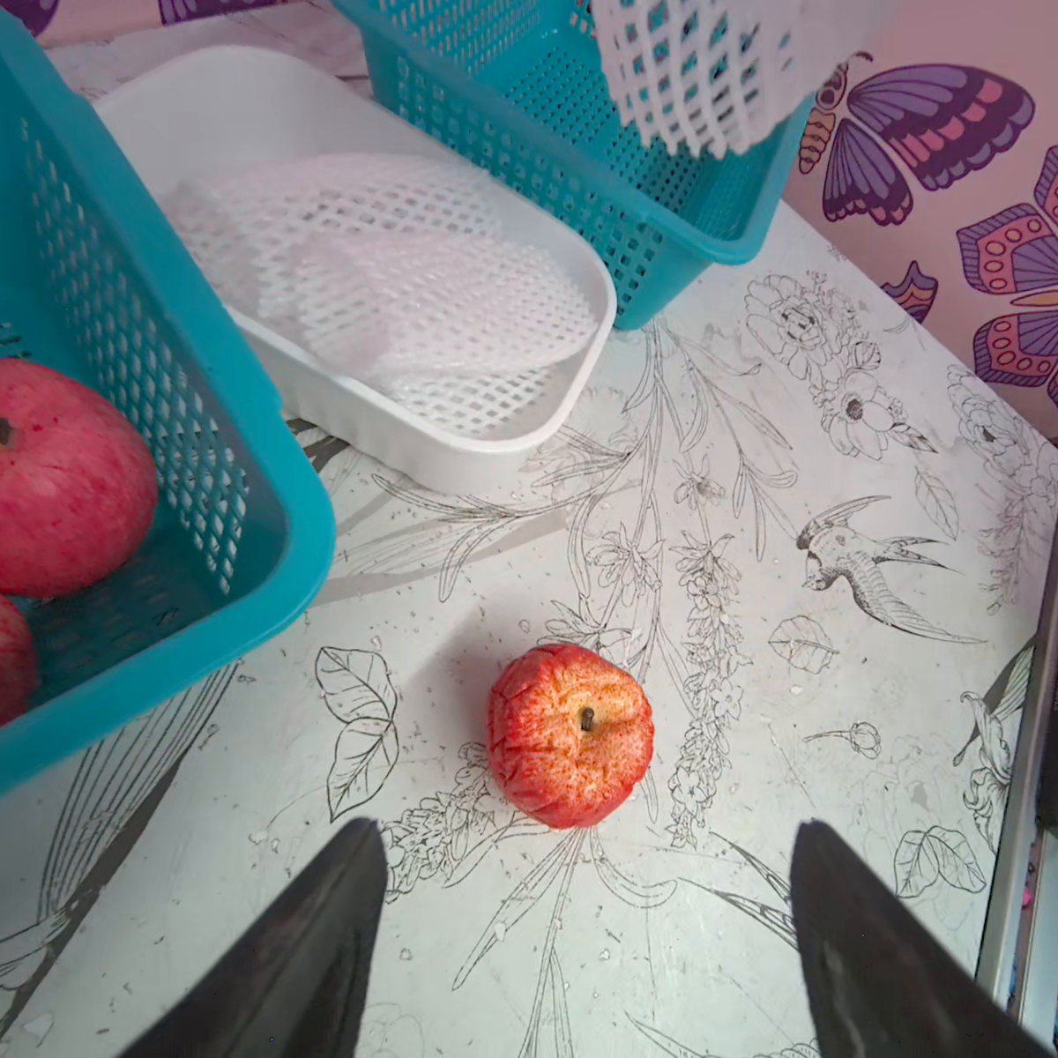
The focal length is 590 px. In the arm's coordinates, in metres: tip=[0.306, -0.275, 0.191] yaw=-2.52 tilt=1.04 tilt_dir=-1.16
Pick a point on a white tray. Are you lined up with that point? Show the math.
White tray: at (435, 439)
Where the gripper would land if it went straight down: (440, 879)
Gap right in the picture: about -0.031 m
Gap up in the picture: about 0.153 m
Picture right, in the arm's axes = (cos(yaw), sin(yaw)) = (cos(-2.52), sin(-2.52)) = (-0.813, -0.582)
Picture up, in the arm's axes = (-sin(yaw), cos(yaw)) = (0.582, -0.813)
Move = gap right * picture right + gap up * picture up = -0.031 * (-0.813, -0.582) + 0.153 * (0.582, -0.813) = (0.114, -0.106) m
Target = tip + move = (0.306, -0.275) + (0.114, -0.106) = (0.420, -0.381) m
Distance to move = sqrt(0.114^2 + (-0.106)^2) = 0.156 m
Lined up (within 0.02 m)? 0.156 >= 0.02, so no
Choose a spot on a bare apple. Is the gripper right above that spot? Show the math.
Bare apple: at (569, 733)
Where the gripper would land if it went straight down: (440, 879)
Gap right in the picture: about 0.034 m
Gap up in the picture: about 0.044 m
Picture right, in the arm's axes = (cos(yaw), sin(yaw)) = (cos(-2.52), sin(-2.52)) = (-0.813, -0.582)
Picture up, in the arm's axes = (-sin(yaw), cos(yaw)) = (0.582, -0.813)
Move = gap right * picture right + gap up * picture up = 0.034 * (-0.813, -0.582) + 0.044 * (0.582, -0.813) = (-0.002, -0.056) m
Target = tip + move = (0.306, -0.275) + (-0.002, -0.056) = (0.304, -0.331) m
Distance to move = sqrt((-0.002)^2 + (-0.056)^2) = 0.056 m
Lined up (within 0.02 m)? 0.056 >= 0.02, so no
